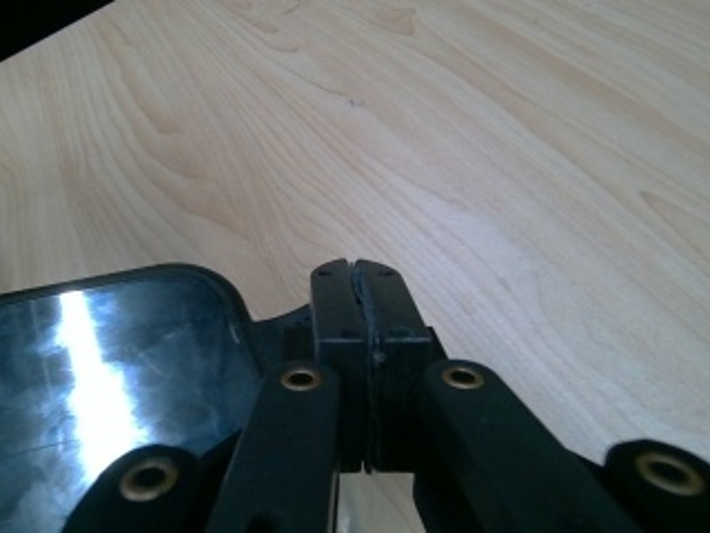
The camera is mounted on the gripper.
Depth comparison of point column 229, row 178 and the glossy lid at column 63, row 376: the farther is point column 229, row 178.
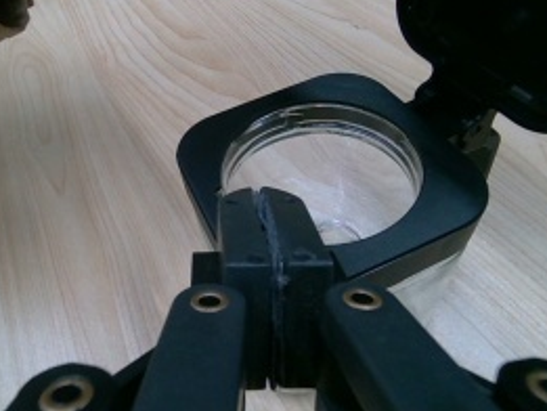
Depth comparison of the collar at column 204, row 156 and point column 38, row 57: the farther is point column 38, row 57.
